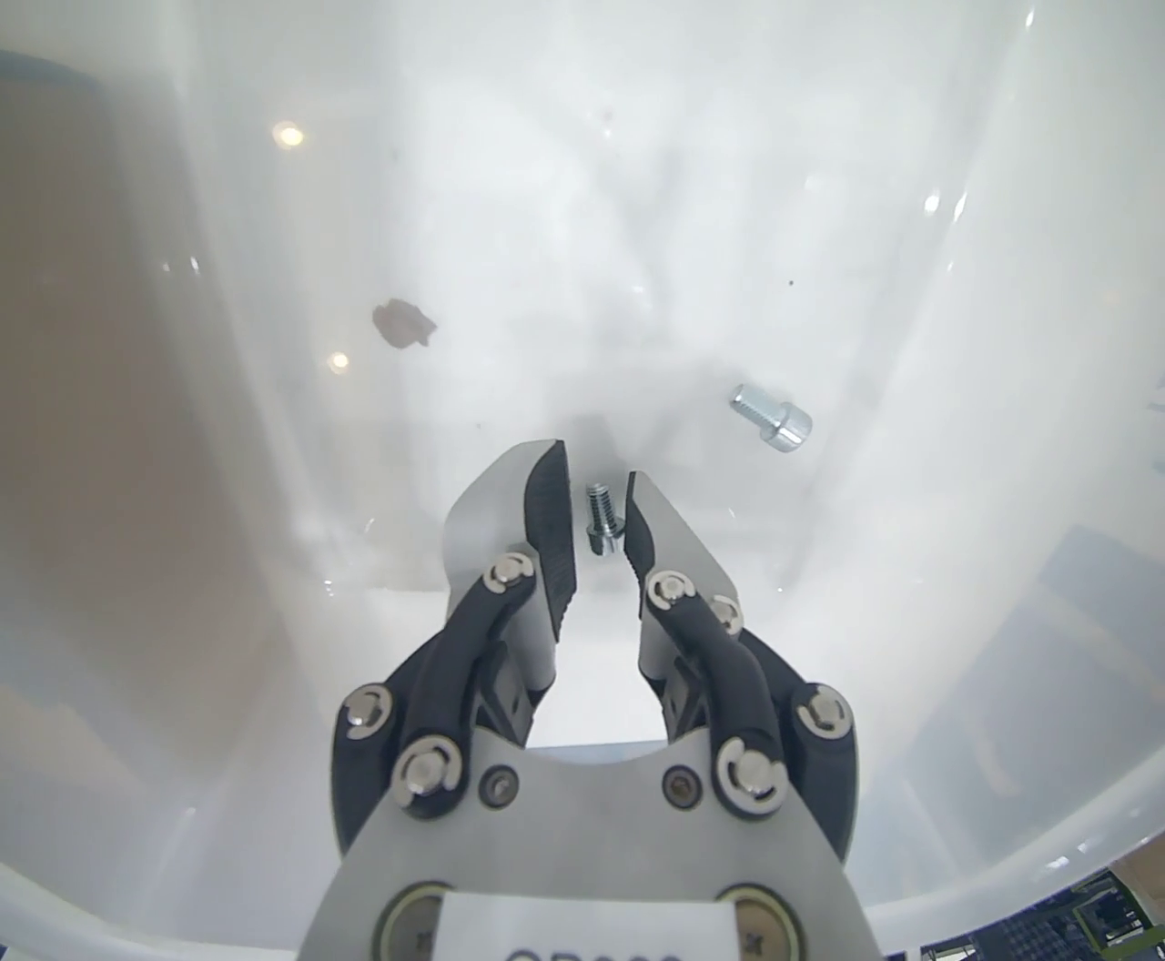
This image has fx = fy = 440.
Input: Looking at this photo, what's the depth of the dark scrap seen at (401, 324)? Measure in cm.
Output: about 10.6 centimetres
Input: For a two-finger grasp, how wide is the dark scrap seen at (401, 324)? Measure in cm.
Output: about 1.4 centimetres
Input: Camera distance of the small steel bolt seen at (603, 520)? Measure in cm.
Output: about 13.8 centimetres
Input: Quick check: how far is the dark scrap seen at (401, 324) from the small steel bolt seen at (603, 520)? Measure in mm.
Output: about 79 millimetres
